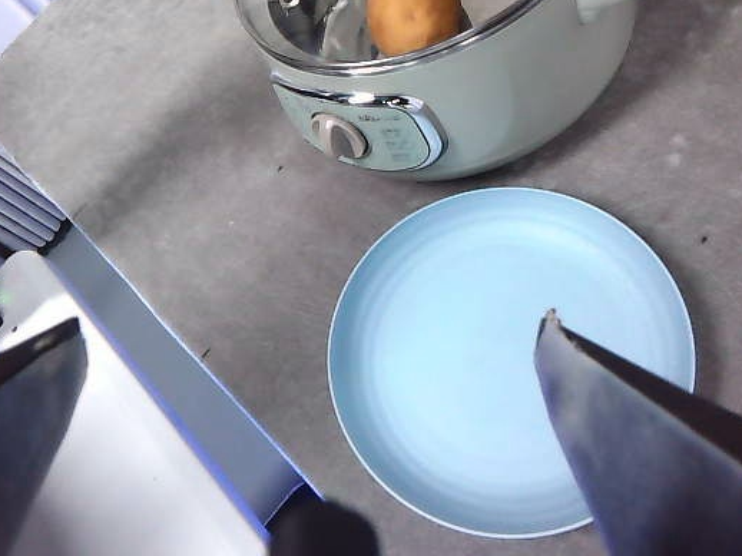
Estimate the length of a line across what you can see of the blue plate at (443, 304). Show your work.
Real size: about 20.0 cm
Edges: (393, 493), (612, 216)
Apparent size = sqrt((612 - 393)^2 + (493 - 216)^2) = 353 px
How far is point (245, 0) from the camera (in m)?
0.433
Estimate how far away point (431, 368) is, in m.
0.394
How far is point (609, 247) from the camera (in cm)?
37.6
